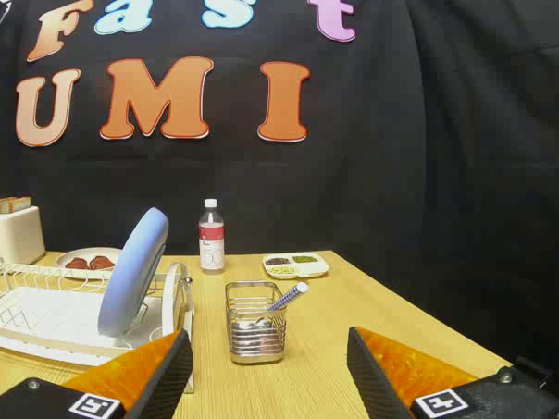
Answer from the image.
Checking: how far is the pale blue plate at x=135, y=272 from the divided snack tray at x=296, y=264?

about 47.9 cm

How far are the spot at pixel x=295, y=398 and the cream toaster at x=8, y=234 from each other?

about 72.6 cm

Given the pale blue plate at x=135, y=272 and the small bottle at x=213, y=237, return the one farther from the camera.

the small bottle

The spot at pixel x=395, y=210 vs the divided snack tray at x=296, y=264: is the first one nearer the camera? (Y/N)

N

